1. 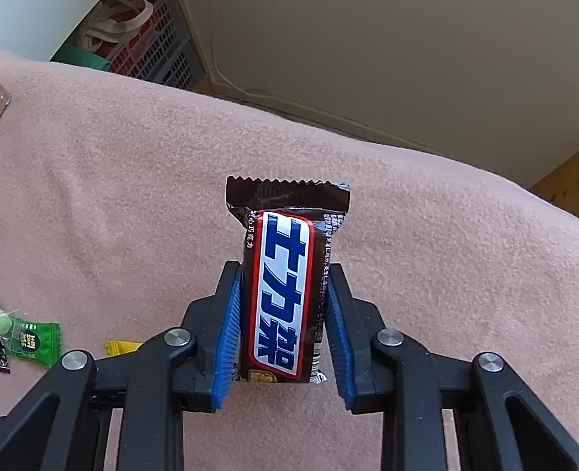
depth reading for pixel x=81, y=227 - 0.160 m
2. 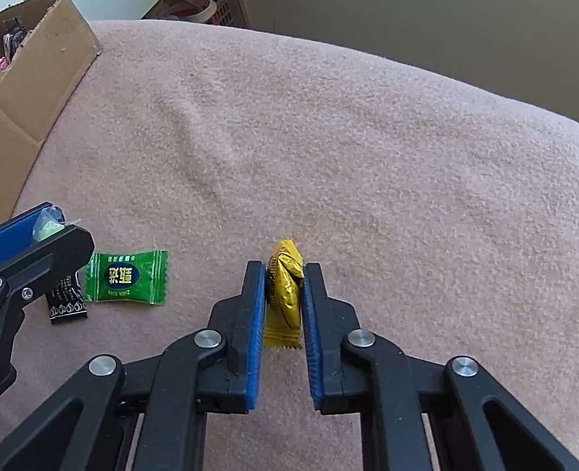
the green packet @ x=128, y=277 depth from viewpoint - 0.148 m
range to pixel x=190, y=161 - 0.165 m
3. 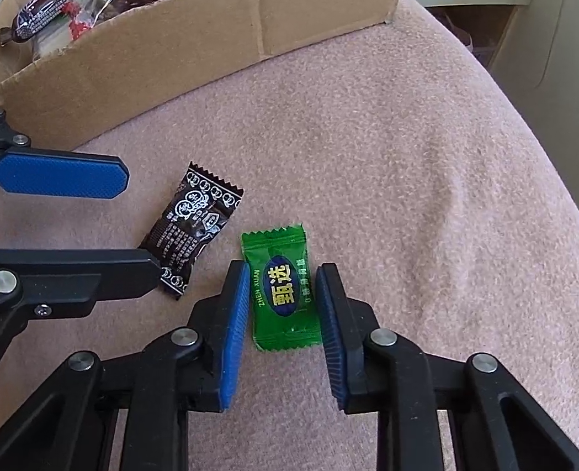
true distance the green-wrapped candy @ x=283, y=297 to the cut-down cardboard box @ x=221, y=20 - 0.123 m
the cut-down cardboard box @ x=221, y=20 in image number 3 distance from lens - 0.130 m
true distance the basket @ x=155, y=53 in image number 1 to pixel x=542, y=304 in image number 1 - 0.790 m
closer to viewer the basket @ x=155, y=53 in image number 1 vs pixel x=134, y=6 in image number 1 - pixel x=134, y=6 in image number 1
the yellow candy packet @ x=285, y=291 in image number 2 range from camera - 0.115 m
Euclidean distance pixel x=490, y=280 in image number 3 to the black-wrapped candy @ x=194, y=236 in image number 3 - 0.122 m
